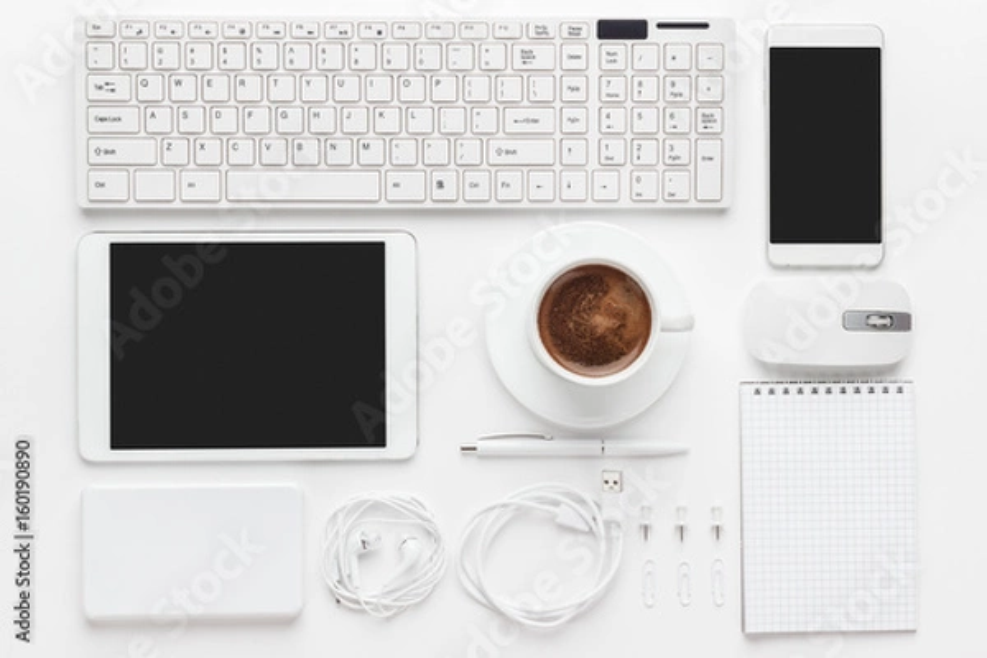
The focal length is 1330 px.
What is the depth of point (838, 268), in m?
0.804
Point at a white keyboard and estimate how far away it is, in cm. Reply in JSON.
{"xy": [403, 115], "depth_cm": 79.2}
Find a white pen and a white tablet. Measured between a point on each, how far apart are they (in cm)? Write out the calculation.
White pen: at (566, 446), depth ≈ 79.3 cm
White tablet: at (247, 347), depth ≈ 78.8 cm
Offset across the image ≈ 19.8 cm
Depth offset = 79.3 - 78.8 = 0.5 cm
Total distance = √(offset across the image² + depth offset²) = √(19.8² + 0.5²) = 19.8 cm
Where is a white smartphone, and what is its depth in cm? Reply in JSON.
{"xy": [824, 145], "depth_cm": 79.4}
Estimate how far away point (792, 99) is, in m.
0.798
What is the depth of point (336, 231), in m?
0.795
